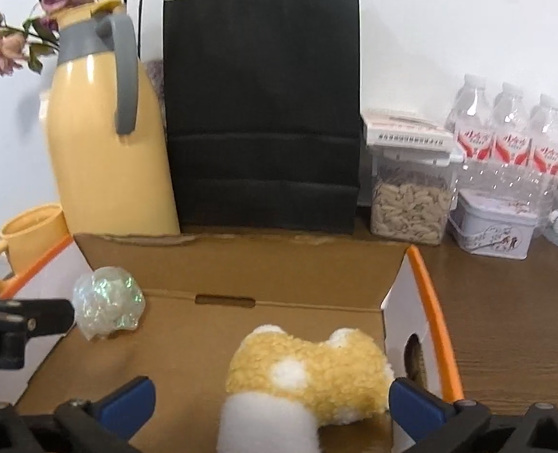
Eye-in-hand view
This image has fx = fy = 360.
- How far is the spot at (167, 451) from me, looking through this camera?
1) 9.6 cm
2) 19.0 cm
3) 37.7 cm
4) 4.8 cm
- 2
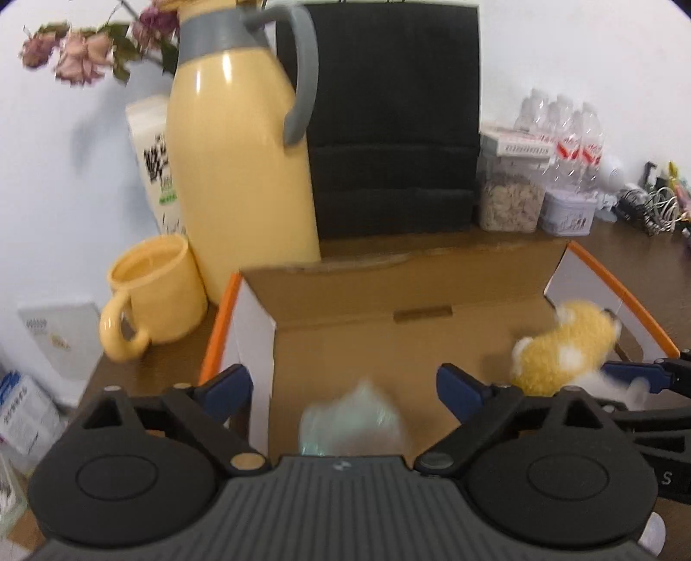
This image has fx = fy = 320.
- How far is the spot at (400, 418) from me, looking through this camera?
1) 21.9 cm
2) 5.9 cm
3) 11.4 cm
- 1
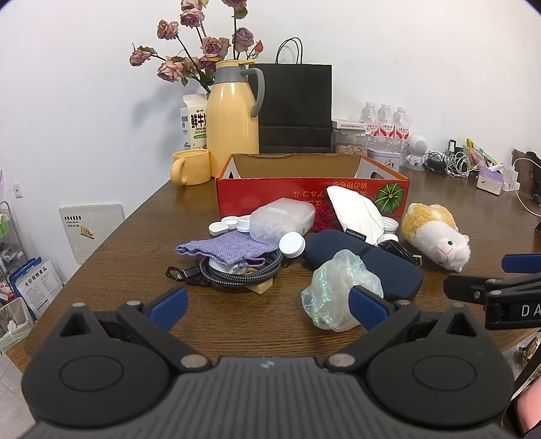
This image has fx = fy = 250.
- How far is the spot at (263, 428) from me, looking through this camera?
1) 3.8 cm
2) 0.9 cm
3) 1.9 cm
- 1
